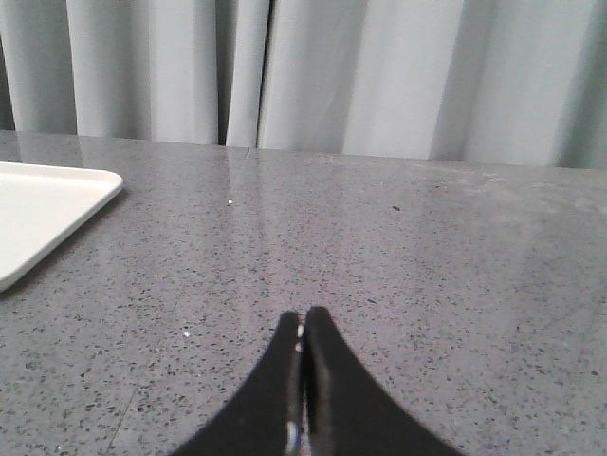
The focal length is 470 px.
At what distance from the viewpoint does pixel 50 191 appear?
43.1 cm

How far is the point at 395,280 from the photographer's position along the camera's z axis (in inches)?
13.09

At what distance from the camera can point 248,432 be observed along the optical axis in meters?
0.066

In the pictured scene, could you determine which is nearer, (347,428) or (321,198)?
(347,428)

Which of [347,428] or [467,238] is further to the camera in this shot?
[467,238]

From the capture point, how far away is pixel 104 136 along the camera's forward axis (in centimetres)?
63.6

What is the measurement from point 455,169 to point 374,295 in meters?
0.342

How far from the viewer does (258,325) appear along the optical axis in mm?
274

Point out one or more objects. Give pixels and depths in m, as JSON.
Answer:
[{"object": "grey speckled stone worktop", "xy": [398, 275], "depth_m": 0.339}, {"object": "cream rectangular plate", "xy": [43, 214], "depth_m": 0.386}]

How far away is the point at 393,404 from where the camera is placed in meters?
0.073

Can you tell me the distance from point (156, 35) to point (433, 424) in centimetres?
55.7

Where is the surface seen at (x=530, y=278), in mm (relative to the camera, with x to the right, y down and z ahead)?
(170, 46, 348)

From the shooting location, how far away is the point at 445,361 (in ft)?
0.840

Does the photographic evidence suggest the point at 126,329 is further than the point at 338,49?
No

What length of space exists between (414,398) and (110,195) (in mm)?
309

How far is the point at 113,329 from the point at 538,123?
0.596 metres

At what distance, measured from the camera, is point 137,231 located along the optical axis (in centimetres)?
37.6

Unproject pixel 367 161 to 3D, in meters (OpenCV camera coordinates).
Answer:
(0.087, -0.073, 0.608)
